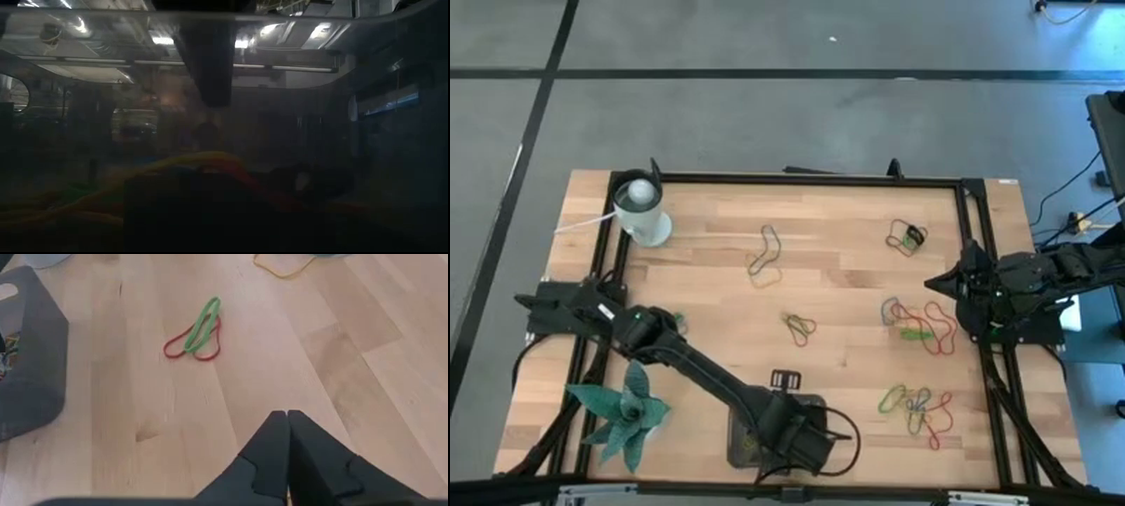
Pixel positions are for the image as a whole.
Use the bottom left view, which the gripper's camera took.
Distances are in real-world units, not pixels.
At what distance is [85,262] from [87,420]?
0.313m

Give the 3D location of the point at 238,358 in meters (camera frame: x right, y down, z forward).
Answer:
(0.016, -0.023, 0.370)

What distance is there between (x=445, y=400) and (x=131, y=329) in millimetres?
350

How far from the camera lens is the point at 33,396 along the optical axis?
35.9cm

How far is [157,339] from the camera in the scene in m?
0.420

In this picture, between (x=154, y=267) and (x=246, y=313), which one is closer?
(x=246, y=313)

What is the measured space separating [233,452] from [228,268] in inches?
10.33

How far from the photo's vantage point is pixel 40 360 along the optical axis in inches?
14.79

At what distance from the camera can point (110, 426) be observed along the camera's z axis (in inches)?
14.22

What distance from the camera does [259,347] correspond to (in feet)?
1.216

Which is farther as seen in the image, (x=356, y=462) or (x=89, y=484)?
(x=89, y=484)

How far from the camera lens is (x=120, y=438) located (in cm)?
35.0

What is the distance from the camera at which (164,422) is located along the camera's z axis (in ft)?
1.138

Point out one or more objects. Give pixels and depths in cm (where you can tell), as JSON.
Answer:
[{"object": "red-green band", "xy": [196, 331]}, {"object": "bin", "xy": [4, 385], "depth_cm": 33.0}]

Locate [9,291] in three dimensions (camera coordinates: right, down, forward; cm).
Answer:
(-27.8, -11.5, 46.9)

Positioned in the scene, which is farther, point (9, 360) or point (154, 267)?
point (154, 267)

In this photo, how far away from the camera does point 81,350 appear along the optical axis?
1.458ft

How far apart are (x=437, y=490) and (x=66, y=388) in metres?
0.379
